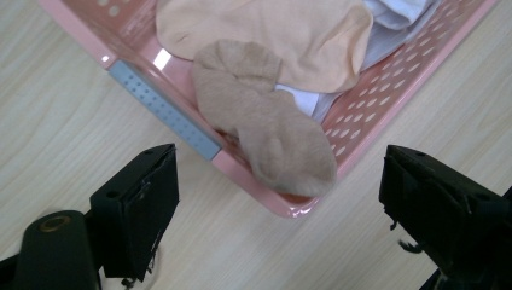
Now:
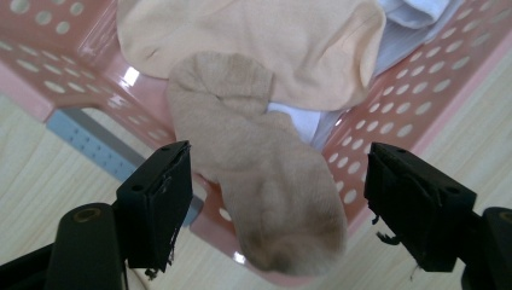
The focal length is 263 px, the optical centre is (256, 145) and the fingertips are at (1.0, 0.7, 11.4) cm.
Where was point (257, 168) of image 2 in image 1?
[265, 131]
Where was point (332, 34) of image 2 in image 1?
[330, 30]
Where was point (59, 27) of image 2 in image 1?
[111, 10]
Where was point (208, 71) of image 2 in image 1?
[227, 55]
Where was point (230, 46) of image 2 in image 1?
[246, 36]
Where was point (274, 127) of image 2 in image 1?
[280, 101]
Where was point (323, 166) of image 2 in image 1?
[319, 129]
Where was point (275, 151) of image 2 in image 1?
[280, 119]
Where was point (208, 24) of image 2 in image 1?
[230, 18]
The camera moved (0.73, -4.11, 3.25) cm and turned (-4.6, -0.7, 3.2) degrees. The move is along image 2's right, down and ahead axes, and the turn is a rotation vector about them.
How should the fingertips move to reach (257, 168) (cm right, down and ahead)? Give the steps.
Same point in image 1: (265, 131)
Lens distortion: small
Corrected for the turn = (265, 131) rotated by (4.6, 0.7, -3.2) degrees = (267, 109)
Shift in y = 109 - 168 = -59 px
Pixels from centre = 109 - 145 = -36 px
Depth = (focal length · move down - pixels from centre · move ahead) / shift = (263 · (-4.11) - (-36) · 3.25) / (-59) = (-1080.93 - (-117)) / (-59) = -963.93 / (-59) = 16.3 cm
Right of the camera = (x - centre x) · depth / focal length = (257 - 256) · 16.3 / 263 = 0.1 cm
Down from the camera = (y - centre y) · depth / focal length = (168 - 145) · 16.3 / 263 = 1.4 cm
Offset = (right, down, depth) - fingertips = (0.1, 1.4, 16.3) - (1.0, 0.7, 11.4) = (-0.9, 0.7, 4.9) cm
Between the fingers? no
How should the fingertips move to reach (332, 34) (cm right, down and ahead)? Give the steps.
Same point in image 1: (330, 30)
Lens distortion: small
Corrected for the turn = (330, 30) rotated by (4.6, 0.7, -3.2) degrees = (329, -1)
Shift in y = -1 - 34 = -35 px
Pixels from centre = -1 - 145 = -146 px
Depth = (focal length · move down - pixels from centre · move ahead) / shift = (263 · (-4.11) - (-146) · 3.25) / (-35) = (-1080.93 - (-474.5)) / (-35) = -606.43 / (-35) = 17.3 cm
Right of the camera = (x - centre x) · depth / focal length = (332 - 256) · 17.3 / 263 = 5.0 cm
Down from the camera = (y - centre y) · depth / focal length = (34 - 145) · 17.3 / 263 = -7.3 cm
Offset = (right, down, depth) - fingertips = (5.0, -7.3, 17.3) - (1.0, 0.7, 11.4) = (4.0, -8.0, 5.9) cm
Between the fingers? no
